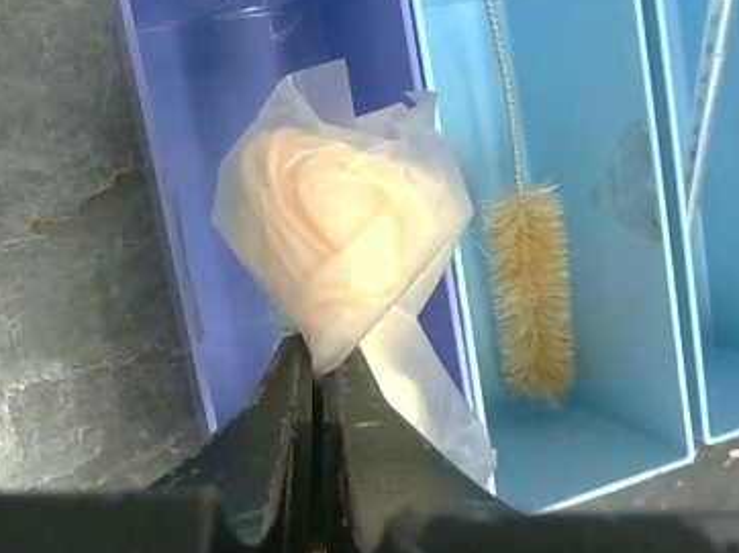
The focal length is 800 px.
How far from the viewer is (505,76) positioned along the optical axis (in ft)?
0.95

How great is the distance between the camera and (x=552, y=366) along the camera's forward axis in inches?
11.38

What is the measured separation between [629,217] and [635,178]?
13 millimetres

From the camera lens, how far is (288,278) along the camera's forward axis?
13.1cm

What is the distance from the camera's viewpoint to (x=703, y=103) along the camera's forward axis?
0.27 m

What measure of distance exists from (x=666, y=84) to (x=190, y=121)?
0.15m

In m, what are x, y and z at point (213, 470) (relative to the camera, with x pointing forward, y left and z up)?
(0.084, 0.016, -0.020)

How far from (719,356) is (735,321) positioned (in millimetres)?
15

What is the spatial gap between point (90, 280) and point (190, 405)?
0.06 meters

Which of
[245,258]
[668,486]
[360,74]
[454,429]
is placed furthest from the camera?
[668,486]

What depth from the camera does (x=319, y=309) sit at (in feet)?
0.42

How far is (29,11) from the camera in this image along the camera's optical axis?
243 mm

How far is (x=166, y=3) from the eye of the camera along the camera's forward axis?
0.22m

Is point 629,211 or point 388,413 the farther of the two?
point 629,211

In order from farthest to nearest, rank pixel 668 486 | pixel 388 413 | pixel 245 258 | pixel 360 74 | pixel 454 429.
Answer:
pixel 668 486 > pixel 360 74 > pixel 454 429 > pixel 245 258 > pixel 388 413

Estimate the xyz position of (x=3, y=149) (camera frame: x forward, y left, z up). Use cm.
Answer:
(24.5, 11.6, 4.0)

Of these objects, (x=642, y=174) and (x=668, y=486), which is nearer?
(x=642, y=174)

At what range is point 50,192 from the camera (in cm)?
25.1

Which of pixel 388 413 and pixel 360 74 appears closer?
pixel 388 413

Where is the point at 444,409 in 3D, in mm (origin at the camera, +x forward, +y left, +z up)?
(179, -16, -29)

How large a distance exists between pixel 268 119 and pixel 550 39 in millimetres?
169

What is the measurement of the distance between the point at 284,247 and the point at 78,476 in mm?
173

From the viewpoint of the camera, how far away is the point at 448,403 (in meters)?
0.18
